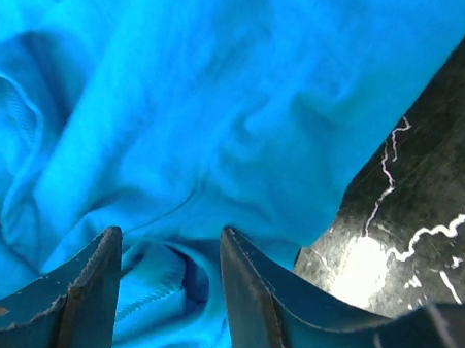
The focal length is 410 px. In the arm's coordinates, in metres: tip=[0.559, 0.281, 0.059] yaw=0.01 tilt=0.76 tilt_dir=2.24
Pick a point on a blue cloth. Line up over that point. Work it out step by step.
Blue cloth: pixel (166, 87)
Going straight down, the gripper lands at: (192, 220)
Error right in the picture: about -0.010 m
Error up in the picture: about 0.053 m
Picture right, in the arm's axes = (cos(yaw), sin(yaw)) = (cos(0.01), sin(0.01)) = (1.000, 0.010)
Picture up, in the arm's axes = (-sin(yaw), cos(yaw)) = (-0.010, 1.000)
Move = error right * picture right + error up * picture up = -0.010 * (1.000, 0.010) + 0.053 * (-0.010, 1.000) = (-0.011, 0.053) m
New position = tip + move = (0.559, 0.281) + (-0.011, 0.053) = (0.548, 0.334) m
Distance to move = sqrt((-0.011)^2 + 0.053^2) = 0.054 m
Already lined up (within 0.02 m)? 0.054 >= 0.02, so no
